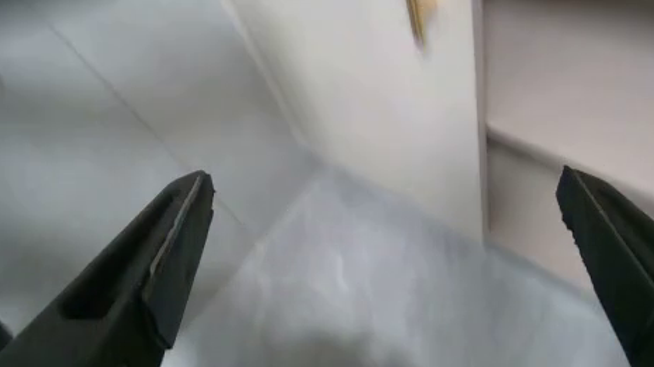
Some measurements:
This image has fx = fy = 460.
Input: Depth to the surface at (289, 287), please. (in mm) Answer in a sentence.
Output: From the viewpoint of this photo, the surface at (289, 287) is 978 mm away.
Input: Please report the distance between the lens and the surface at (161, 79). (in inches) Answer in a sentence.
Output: The surface at (161, 79) sits 28.5 in from the camera.
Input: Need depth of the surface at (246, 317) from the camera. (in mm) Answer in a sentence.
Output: Along the camera's viewing axis, the surface at (246, 317) is 994 mm out.
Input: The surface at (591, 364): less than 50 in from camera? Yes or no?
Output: yes
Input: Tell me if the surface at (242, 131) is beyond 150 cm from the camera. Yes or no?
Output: no
